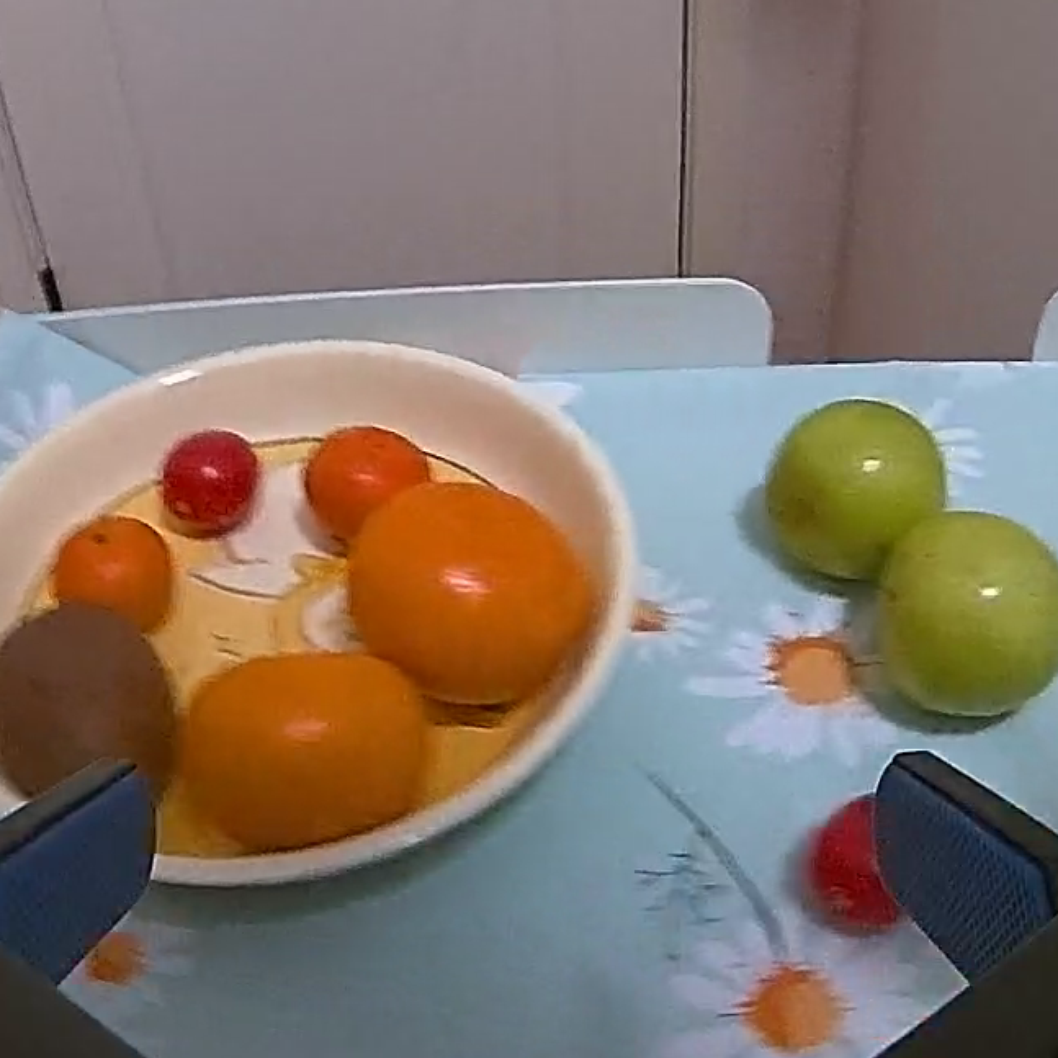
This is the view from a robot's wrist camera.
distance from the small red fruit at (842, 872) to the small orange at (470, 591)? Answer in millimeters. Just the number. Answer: 111
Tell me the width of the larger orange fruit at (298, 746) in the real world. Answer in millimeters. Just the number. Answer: 56
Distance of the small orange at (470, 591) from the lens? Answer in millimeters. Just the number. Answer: 295
